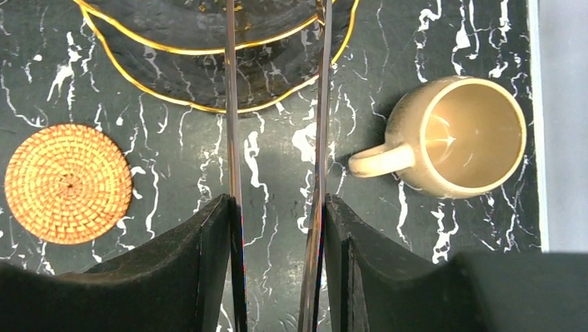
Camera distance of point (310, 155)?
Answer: 34.5 cm
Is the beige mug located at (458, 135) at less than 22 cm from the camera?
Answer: No
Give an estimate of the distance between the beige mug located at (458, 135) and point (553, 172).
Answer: 13.5 cm
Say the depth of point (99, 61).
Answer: 32.5 cm
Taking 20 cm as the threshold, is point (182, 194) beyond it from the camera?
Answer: Yes
